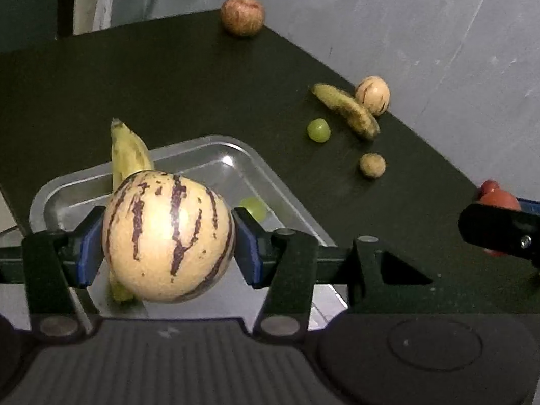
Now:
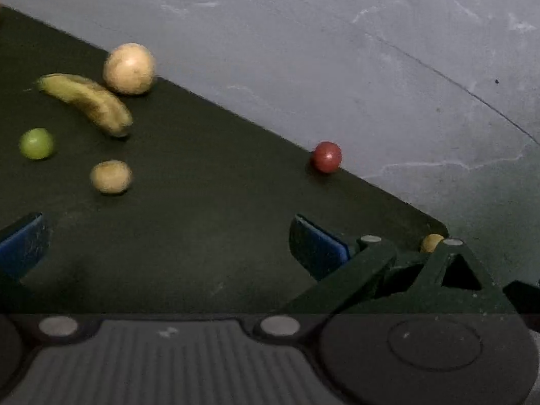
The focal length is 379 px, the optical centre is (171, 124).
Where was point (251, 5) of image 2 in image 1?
[463, 68]
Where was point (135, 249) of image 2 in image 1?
[382, 217]
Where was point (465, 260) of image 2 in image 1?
on the gripper
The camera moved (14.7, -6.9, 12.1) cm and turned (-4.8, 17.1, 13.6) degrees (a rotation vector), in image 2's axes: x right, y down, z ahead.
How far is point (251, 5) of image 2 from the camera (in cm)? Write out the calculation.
Same point in image 1: (463, 68)
Lens distortion: too large to triangulate
Depth by eye ≈ 34.1 cm
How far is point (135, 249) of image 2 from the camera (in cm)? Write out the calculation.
Same point in image 1: (382, 217)
Lens distortion: too large to triangulate
Depth by eye ≈ 27.0 cm
